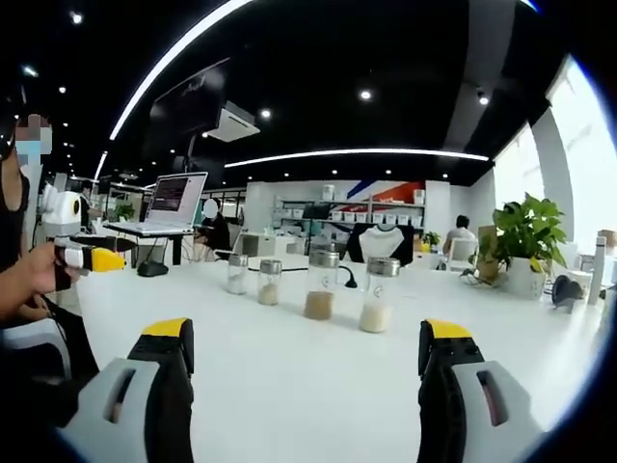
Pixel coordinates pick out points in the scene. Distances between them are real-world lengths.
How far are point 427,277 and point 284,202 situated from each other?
5.136m

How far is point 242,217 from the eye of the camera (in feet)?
18.571

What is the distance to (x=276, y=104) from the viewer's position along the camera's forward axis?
290.2 cm

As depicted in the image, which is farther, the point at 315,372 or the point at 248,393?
the point at 315,372

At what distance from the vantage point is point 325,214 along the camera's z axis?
4013 mm

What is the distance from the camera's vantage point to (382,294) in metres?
0.284

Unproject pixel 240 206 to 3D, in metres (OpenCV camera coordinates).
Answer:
(-1.911, -0.702, 5.658)

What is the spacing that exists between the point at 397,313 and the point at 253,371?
0.315 metres

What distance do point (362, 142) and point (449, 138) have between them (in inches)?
72.85

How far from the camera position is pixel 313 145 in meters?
4.305

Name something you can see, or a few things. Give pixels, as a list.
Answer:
- potted plant (527, 241)

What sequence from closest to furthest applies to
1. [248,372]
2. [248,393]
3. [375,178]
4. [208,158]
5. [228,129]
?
[248,393]
[248,372]
[208,158]
[228,129]
[375,178]

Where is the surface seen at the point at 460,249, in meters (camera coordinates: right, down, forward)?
(1.910, 0.226, 1.994)

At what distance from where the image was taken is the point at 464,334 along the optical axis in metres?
0.072

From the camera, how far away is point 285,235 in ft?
13.442

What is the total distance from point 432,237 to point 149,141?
3.424m

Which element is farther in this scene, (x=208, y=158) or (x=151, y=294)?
(x=208, y=158)

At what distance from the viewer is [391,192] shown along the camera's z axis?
491.7 centimetres
